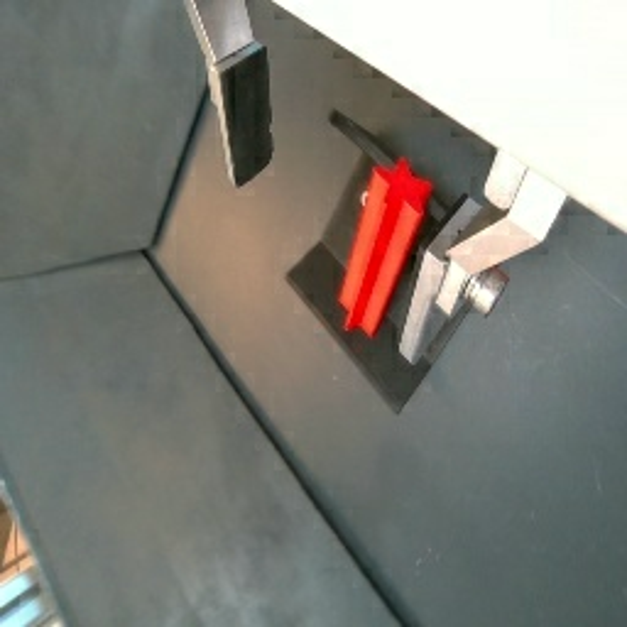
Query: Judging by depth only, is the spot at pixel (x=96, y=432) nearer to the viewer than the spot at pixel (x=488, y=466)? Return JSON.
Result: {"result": false}
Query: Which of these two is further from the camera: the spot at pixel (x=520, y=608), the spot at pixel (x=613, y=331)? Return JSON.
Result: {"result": "spot at pixel (x=520, y=608)"}
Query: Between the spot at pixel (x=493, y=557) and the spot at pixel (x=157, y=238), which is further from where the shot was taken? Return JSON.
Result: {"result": "spot at pixel (x=157, y=238)"}
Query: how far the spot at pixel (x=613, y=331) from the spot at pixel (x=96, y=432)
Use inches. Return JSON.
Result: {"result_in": 16.9}
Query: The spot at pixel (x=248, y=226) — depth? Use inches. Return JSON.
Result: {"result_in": 14.6}
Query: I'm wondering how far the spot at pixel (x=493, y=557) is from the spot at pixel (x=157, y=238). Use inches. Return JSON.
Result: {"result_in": 15.8}
